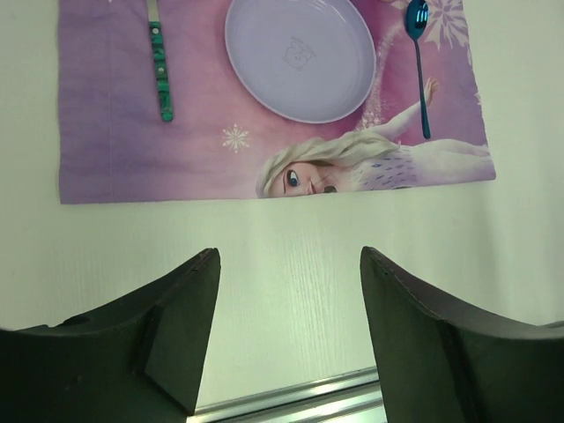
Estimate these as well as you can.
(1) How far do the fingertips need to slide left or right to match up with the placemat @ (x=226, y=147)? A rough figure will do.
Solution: left 3 inches
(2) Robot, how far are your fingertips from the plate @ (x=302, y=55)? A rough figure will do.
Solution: 15 inches
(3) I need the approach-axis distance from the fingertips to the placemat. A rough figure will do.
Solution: 9 inches
